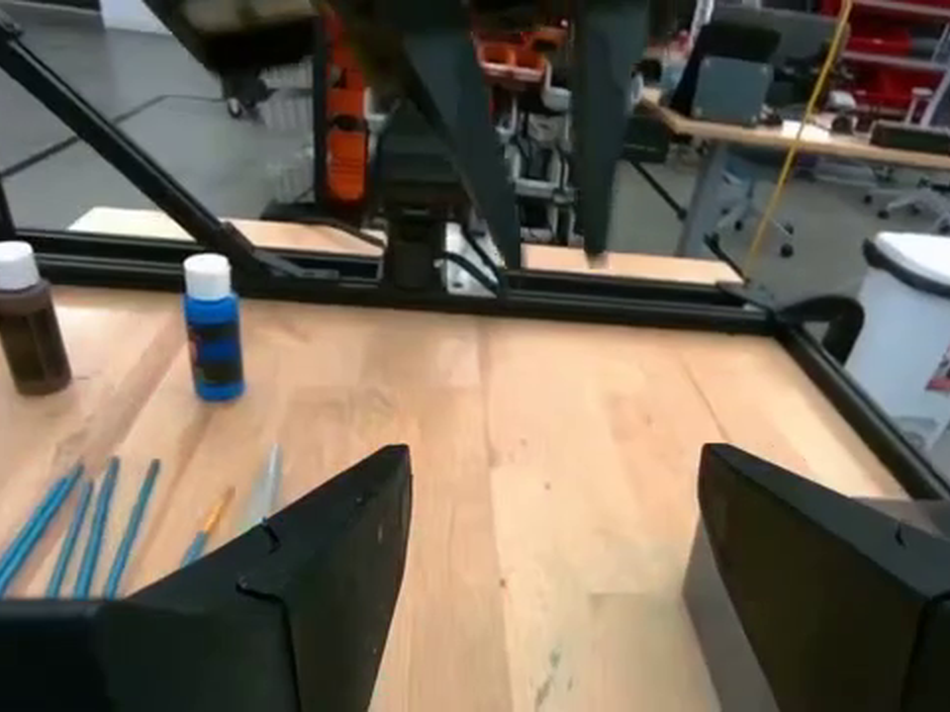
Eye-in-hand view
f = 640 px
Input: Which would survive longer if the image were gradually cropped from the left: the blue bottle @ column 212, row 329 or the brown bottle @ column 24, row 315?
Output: The blue bottle.
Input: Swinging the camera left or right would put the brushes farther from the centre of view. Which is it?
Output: Right.
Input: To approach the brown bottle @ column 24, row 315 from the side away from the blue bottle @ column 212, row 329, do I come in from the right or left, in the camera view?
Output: Left.
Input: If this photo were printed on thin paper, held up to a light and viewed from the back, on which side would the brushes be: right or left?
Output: Right.
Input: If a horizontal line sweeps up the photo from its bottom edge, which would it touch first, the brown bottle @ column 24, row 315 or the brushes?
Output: The brushes.
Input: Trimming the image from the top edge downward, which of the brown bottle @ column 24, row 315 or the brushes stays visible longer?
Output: The brushes.
